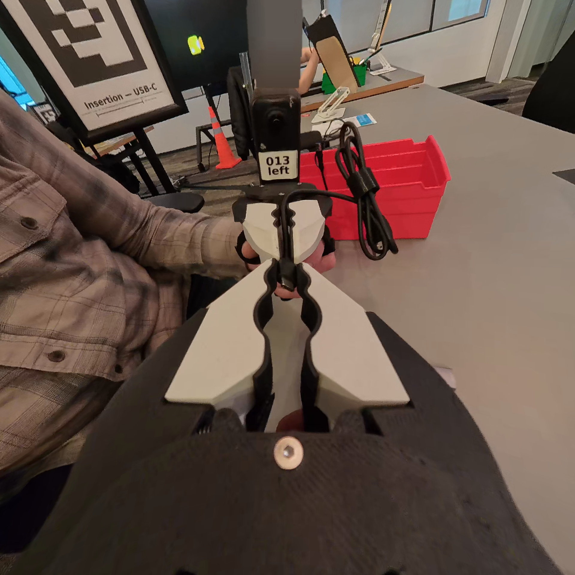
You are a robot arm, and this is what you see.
Could you estimate how far pixel (77, 79) is from the camera? Tell me briefly.
Answer:
Roughly 47.1cm from the viewpoint.
Could you estimate how far the black plug near (286, 278) is from the camera? Tell me briefly.
Answer:
Roughly 14.6cm from the viewpoint.
Could you estimate how far the red bin near (404, 186) is from the camera? Tell me briefly.
Answer:
Roughly 34.8cm from the viewpoint.
Could you estimate how far pixel (497, 421) is from the camera? Tell me briefly.
Answer:
Roughly 21.3cm from the viewpoint.
Could you estimate how far pixel (459, 260) is from the camera? Tell me briefly.
Answer:
Roughly 35.9cm from the viewpoint.
Could you estimate how far pixel (236, 26) is from the camera? Tell me briefly.
Answer:
Roughly 261.9cm from the viewpoint.
Please report the distance between the lens and pixel (341, 373). Tell me briefly.
Answer:
Roughly 7.1cm.
